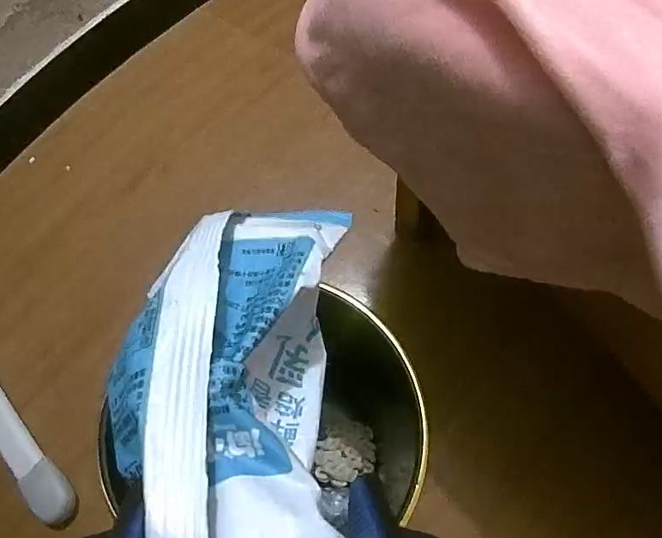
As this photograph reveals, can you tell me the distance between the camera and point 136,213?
0.701m

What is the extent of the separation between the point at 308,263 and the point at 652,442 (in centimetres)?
59.5

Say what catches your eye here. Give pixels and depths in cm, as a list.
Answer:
- bin [412,395]: 35.8 cm

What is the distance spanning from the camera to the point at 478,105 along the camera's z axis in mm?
247

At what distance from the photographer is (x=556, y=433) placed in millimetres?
554

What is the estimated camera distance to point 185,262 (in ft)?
0.446

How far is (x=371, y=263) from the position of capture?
650 millimetres

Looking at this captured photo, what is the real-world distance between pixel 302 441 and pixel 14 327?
0.678 meters

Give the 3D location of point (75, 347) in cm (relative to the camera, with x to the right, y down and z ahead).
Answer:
(-33.1, 9.5, 62.7)

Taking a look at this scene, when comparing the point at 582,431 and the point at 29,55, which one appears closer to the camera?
the point at 582,431

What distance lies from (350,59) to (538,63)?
0.364 ft

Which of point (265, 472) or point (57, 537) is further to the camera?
point (57, 537)

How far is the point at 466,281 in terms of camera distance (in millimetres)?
634

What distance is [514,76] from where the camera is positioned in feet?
0.735

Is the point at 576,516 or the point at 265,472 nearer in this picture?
the point at 265,472

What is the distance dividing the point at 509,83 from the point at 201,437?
0.678 ft

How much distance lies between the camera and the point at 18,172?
2.489ft

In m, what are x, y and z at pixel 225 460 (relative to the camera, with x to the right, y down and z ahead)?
(-0.023, 0.042, 0.109)
